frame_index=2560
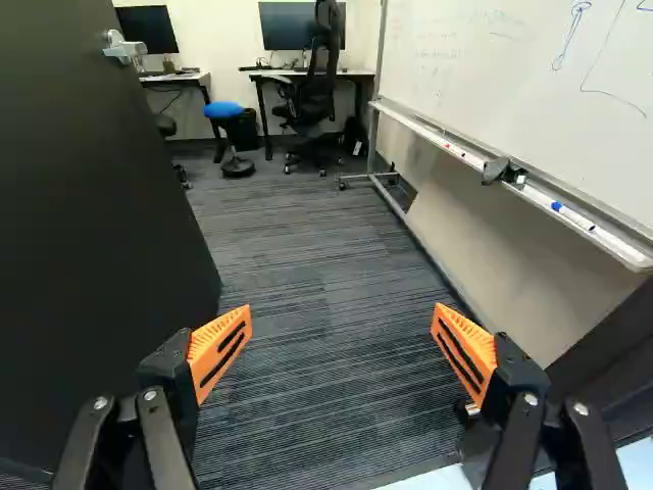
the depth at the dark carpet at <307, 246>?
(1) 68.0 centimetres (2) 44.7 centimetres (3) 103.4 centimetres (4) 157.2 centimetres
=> (4)
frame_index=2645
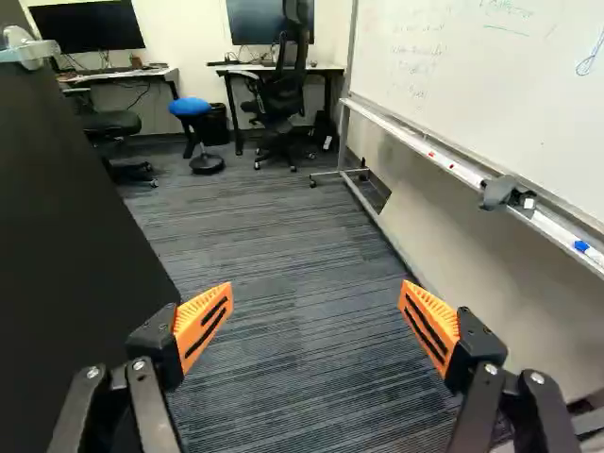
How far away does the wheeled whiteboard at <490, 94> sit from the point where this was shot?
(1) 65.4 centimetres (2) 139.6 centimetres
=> (1)
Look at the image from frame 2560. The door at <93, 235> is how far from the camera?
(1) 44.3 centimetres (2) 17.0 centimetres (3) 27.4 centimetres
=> (1)
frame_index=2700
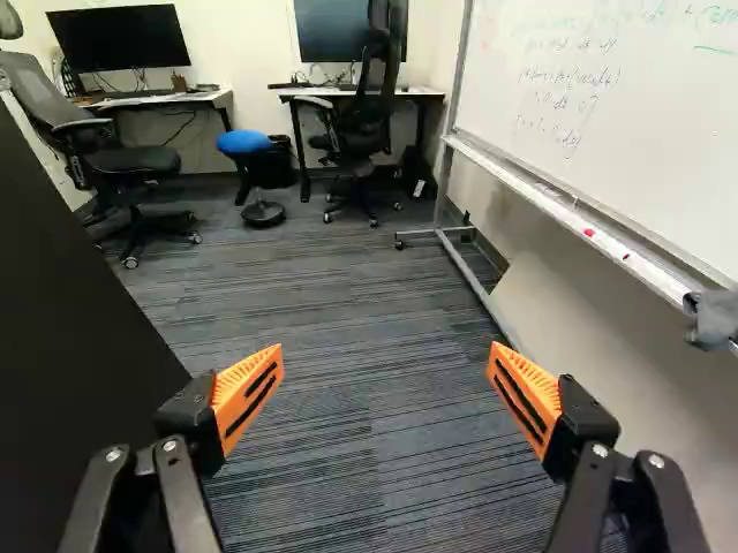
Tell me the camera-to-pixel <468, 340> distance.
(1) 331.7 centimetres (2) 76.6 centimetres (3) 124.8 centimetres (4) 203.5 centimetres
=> (3)
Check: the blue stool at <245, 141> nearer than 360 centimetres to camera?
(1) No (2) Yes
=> (2)
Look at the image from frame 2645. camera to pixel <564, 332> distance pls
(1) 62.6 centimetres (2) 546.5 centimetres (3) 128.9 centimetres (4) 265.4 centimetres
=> (1)
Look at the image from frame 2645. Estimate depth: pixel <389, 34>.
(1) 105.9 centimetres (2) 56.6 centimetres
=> (1)
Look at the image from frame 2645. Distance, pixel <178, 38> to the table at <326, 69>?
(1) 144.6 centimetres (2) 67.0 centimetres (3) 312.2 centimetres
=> (1)
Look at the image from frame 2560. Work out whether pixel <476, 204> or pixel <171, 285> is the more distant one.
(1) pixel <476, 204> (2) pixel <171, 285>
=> (1)
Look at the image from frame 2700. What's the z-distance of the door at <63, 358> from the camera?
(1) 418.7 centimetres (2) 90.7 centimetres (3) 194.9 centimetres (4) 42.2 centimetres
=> (4)
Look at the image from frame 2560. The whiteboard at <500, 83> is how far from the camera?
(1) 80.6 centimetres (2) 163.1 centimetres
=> (1)
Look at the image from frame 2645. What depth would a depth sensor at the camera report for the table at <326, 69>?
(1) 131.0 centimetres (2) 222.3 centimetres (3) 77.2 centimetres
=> (2)
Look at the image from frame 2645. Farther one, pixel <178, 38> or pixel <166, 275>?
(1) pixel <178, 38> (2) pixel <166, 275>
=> (1)
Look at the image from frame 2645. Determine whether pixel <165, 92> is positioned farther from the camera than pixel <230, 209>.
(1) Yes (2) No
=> (1)
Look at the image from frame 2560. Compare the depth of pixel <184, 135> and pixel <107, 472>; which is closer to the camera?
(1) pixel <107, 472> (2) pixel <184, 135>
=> (1)
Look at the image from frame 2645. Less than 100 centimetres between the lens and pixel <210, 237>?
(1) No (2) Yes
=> (1)
